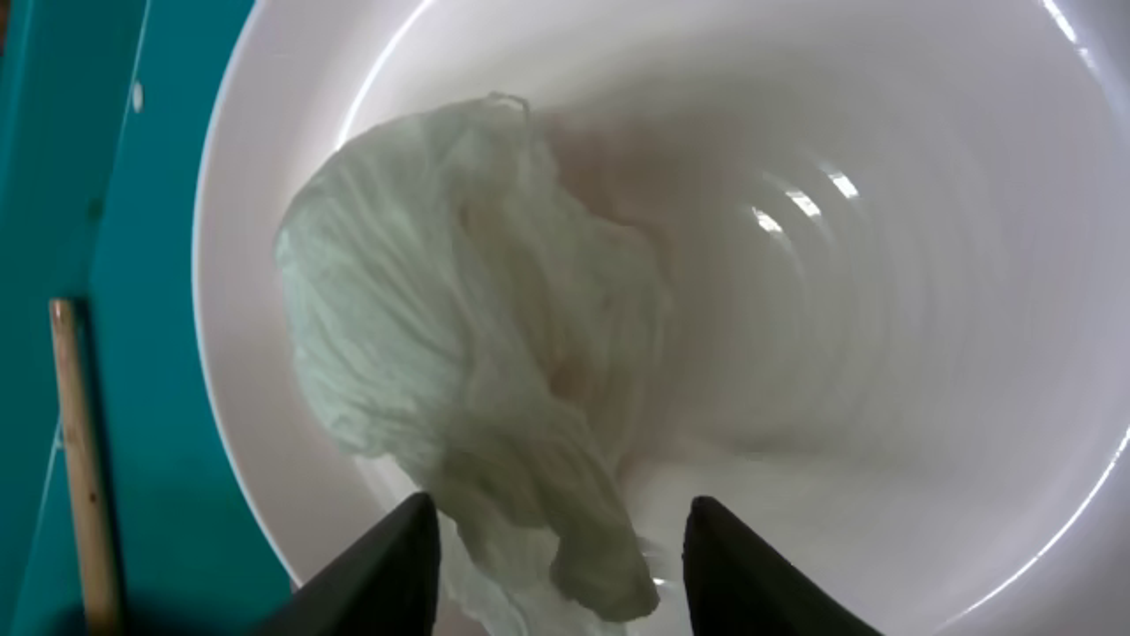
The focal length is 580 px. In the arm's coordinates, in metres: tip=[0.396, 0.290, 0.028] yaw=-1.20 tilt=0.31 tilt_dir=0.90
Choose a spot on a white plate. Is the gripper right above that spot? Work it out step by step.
White plate: pixel (866, 147)
Where the gripper would land: (558, 526)
Gap right in the image ~ 0.049 m
Gap up in the image ~ 0.063 m
Image right, in the arm's axes = (cos(yaw), sin(yaw)) = (cos(-1.20), sin(-1.20)) = (0.362, -0.932)
Image up, in the arm's axes = (-sin(yaw), cos(yaw)) = (0.932, 0.362)
Move = gap right * image right + gap up * image up = 0.049 * (0.362, -0.932) + 0.063 * (0.932, 0.362) = (0.076, -0.023) m
Target = tip + move = (0.396, 0.290) + (0.076, -0.023) = (0.472, 0.267) m
Length of the move = sqrt(0.076**2 + (-0.023)**2) = 0.079 m
Lined up (within 0.02 m)? 0.079 >= 0.02, so no
